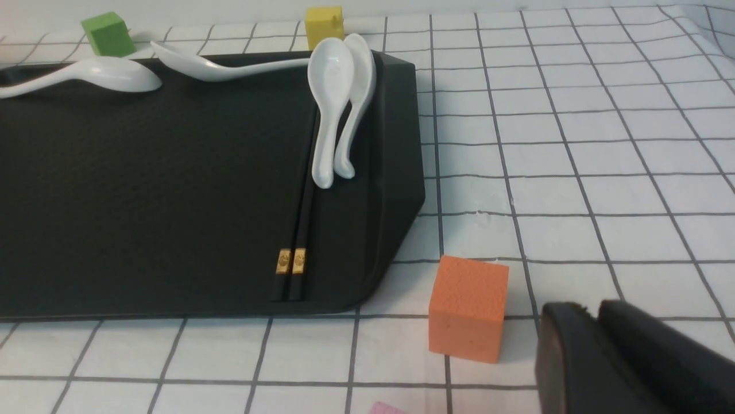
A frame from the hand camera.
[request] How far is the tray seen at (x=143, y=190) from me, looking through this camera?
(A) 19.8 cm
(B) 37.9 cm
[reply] B
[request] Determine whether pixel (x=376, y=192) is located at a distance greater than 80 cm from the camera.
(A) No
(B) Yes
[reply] A
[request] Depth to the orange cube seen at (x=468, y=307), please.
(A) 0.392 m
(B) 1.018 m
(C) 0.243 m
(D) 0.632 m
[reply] C
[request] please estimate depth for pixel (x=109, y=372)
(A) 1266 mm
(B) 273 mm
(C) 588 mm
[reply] B
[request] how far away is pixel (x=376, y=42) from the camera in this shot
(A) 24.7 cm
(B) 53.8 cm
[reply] B
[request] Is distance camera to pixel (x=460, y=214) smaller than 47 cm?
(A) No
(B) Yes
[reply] B
